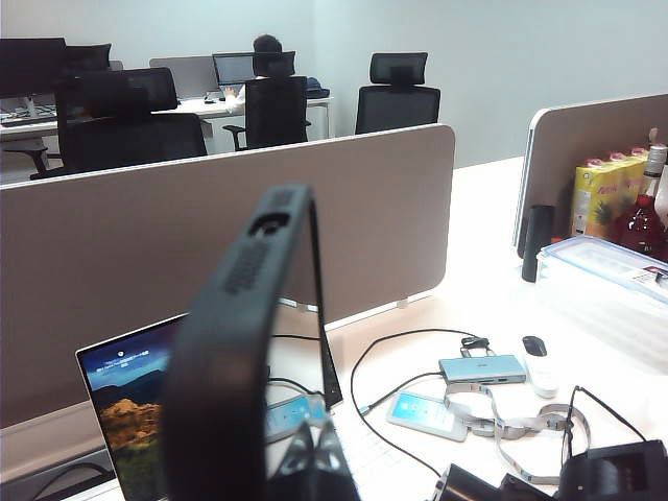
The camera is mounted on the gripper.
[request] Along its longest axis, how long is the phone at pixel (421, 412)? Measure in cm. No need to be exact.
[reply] 10 centimeters
